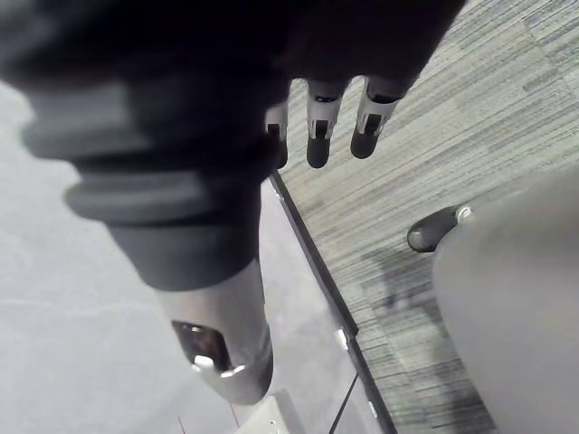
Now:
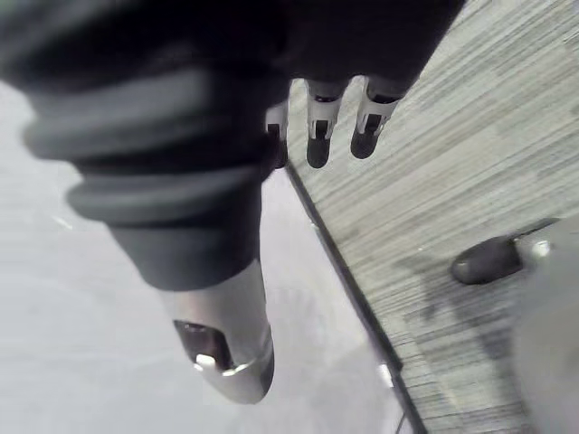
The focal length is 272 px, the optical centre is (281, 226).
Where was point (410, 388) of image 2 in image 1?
[364, 351]
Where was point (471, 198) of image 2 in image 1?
[429, 170]
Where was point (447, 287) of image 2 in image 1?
[402, 254]
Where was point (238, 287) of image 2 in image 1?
on the gripper
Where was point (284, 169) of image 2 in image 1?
hidden
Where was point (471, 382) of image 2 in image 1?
[420, 343]
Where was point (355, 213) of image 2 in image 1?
[320, 184]
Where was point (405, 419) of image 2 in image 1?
[358, 379]
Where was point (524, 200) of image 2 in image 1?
[476, 172]
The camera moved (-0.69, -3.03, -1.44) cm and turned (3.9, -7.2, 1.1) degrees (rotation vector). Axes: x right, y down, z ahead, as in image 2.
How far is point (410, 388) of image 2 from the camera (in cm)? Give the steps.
In image 1: (364, 351)
Lens distortion: small
With the camera's turn undone = (364, 351) rotated by (-3.9, 7.2, -1.1) degrees = (410, 379)
Parallax in y = 379 − 388 = -9 px, too small to triangulate
Depth ≈ 61.3 cm
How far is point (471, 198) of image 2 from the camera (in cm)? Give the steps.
In image 1: (429, 170)
Lens distortion: small
With the camera's turn undone = (429, 170) rotated by (-3.9, 7.2, -1.1) degrees = (473, 182)
Parallax in y = 182 − 198 = -16 px
Pixels from centre = 182 − 226 = -44 px
Depth = (focal length × move down − pixels from centre × move ahead) / parallax = (272 × (-3.03) − (-44) × (-1.44)) / (-16) = (-824.16 − 63.36) / (-16) = -887.52 / (-16) = 55.5 cm
